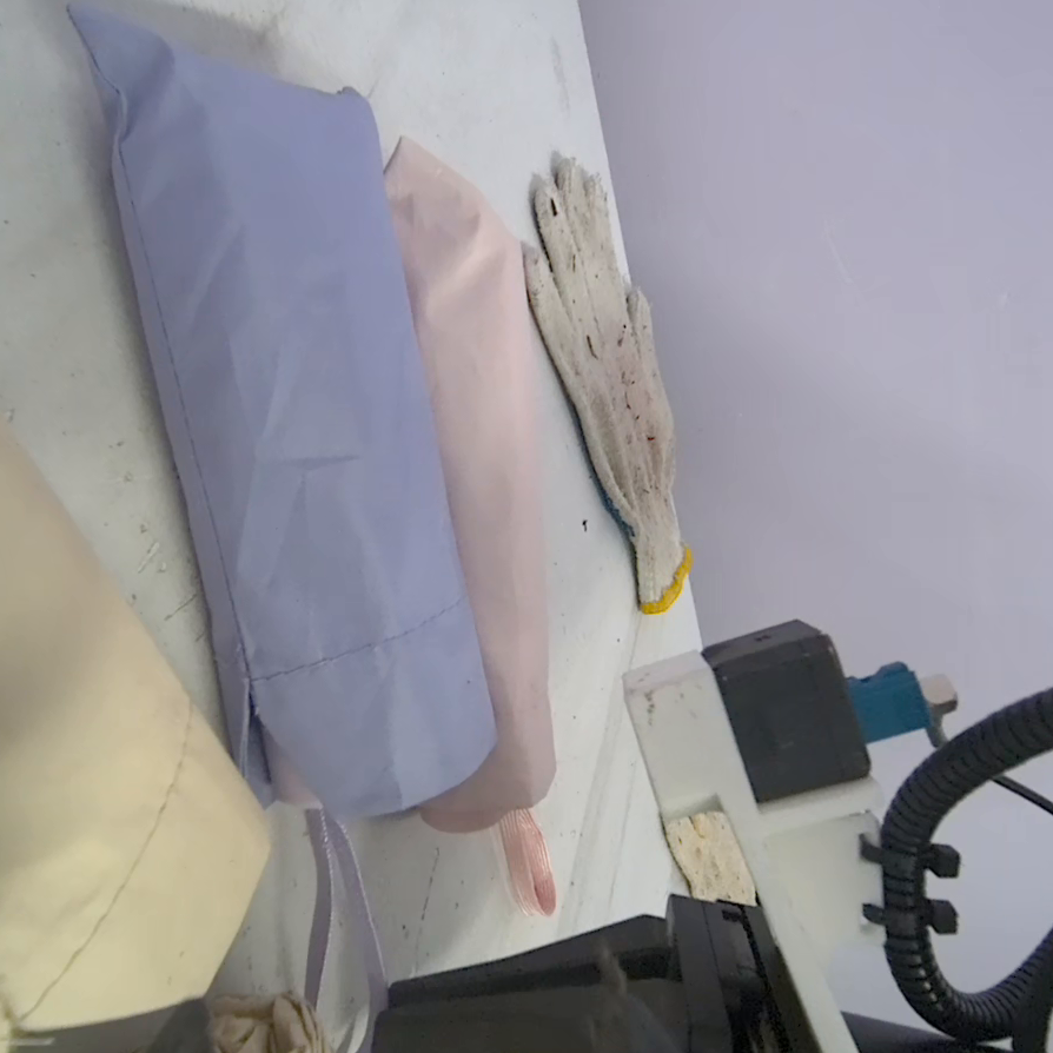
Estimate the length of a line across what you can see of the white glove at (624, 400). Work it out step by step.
Real span ≈ 22.7 cm
Edges: (541, 177), (688, 570)
Span in the image = √((688 - 541)² + (570 - 177)²) = 420 px
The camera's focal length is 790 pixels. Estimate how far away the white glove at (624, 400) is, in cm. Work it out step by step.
Distance = focal length · real span / span in the image = 790 · 22.7 / 420 = 42.7 cm
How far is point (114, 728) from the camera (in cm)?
13.2
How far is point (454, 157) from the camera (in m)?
0.313
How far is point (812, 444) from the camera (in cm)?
52.6
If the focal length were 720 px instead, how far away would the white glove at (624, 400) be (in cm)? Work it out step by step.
Distance = focal length · real span / span in the image = 720 · 22.7 / 420 = 38.9 cm
